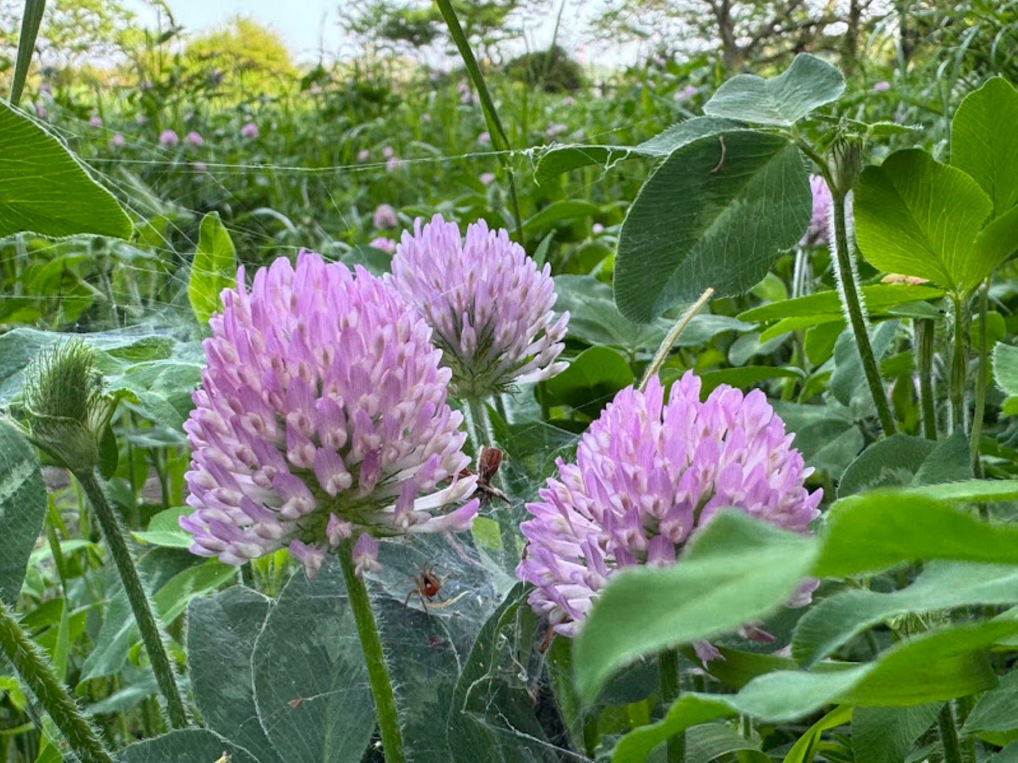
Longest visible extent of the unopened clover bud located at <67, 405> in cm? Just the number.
1.4

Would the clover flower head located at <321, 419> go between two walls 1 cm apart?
No.

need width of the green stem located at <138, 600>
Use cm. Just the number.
0.2

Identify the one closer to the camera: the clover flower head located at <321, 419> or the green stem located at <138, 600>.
clover flower head

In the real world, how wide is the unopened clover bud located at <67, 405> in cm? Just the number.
0.9

